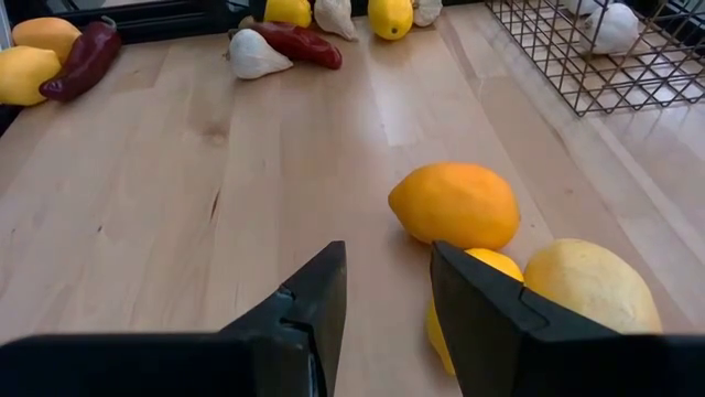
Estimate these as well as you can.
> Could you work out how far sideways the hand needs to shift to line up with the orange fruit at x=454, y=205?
right by 4.9 cm
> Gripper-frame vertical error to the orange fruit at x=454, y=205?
down by 2.2 cm
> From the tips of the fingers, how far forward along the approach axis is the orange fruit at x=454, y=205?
9.7 cm
